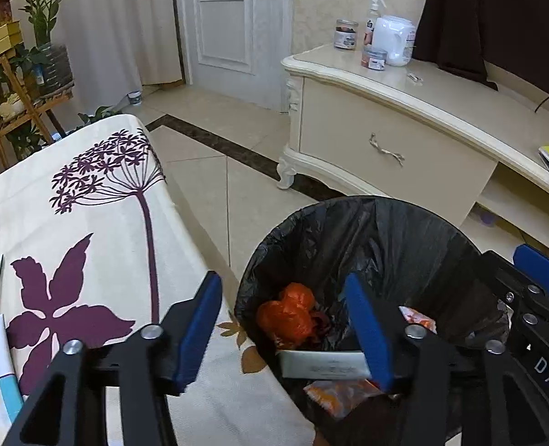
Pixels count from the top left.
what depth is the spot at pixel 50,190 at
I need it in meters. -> The camera is 0.211 m from the spot at pixel 50,190.
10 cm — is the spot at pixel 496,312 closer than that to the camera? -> No.
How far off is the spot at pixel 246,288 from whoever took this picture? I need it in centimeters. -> 24.1 cm, roughly.
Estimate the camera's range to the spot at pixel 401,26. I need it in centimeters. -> Maybe 62.5 cm.
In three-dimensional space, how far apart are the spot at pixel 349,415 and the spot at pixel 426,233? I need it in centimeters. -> Approximately 21.0 cm.
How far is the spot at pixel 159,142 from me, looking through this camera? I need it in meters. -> It's 1.361 m away.
